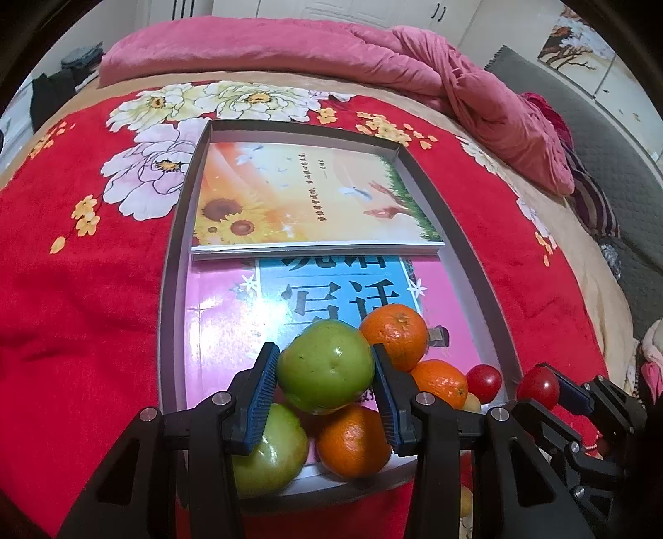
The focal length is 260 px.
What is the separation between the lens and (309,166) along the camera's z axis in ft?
0.740

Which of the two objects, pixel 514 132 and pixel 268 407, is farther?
pixel 514 132

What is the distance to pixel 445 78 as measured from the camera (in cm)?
48.6

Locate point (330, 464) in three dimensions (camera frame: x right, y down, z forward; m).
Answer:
(0.002, 0.085, 0.099)

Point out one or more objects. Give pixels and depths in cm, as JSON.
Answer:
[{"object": "green apple", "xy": [325, 367], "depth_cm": 8.7}, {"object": "sunflower book", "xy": [307, 199], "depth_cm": 20.0}]

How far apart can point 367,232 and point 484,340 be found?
0.437 ft

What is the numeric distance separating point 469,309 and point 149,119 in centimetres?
41.0

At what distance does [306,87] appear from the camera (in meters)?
0.384

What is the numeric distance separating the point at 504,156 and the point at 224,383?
0.757 meters

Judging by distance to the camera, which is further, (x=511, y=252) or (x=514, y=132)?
(x=514, y=132)

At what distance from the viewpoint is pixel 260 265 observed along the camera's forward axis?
167 mm

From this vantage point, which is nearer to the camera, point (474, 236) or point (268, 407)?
point (268, 407)

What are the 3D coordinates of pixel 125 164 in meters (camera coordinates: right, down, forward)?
(-0.196, -0.117, 0.171)

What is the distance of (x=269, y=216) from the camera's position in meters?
0.179

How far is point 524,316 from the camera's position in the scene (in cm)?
22.4

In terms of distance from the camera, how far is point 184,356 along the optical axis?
0.124 meters

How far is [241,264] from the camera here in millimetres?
164

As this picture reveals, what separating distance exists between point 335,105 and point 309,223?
268 mm
